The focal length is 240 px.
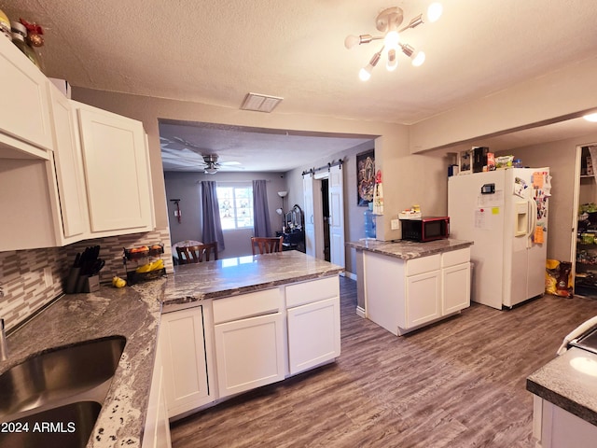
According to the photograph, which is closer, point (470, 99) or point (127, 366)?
point (127, 366)

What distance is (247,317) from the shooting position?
1.67 meters

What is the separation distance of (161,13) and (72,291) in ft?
5.64

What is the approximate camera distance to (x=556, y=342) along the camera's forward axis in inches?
88.4

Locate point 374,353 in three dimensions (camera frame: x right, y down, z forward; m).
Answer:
(0.70, 1.18, 2.24)

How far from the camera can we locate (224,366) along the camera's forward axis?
1631mm

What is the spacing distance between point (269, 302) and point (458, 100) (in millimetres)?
2448

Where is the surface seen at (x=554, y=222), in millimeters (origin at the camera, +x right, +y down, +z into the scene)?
(3701, -20, 3533)

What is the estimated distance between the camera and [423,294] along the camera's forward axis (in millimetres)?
2457

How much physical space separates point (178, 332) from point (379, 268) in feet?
6.44

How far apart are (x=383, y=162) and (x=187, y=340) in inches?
99.4

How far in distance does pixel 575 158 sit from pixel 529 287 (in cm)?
193

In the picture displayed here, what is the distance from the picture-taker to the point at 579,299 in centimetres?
314

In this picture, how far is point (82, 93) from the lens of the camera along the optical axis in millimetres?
1680

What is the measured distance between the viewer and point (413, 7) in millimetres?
1135

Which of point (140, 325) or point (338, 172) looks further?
point (338, 172)

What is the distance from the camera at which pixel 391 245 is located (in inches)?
105

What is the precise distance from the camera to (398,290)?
2404 millimetres

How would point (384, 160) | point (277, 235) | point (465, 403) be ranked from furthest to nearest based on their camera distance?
point (277, 235)
point (384, 160)
point (465, 403)

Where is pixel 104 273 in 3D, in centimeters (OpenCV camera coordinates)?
(-141, 36, 179)

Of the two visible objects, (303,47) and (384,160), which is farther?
(384,160)

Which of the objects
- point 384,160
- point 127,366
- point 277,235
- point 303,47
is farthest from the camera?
point 277,235

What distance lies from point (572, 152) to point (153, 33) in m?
4.97
